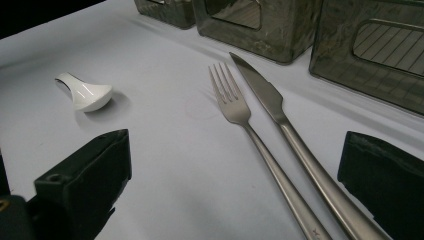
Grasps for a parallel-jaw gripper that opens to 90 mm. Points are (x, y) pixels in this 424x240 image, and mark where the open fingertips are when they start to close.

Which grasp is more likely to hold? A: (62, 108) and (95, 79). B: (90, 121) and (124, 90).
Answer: A

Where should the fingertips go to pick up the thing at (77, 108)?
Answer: [[64, 111], [97, 83]]

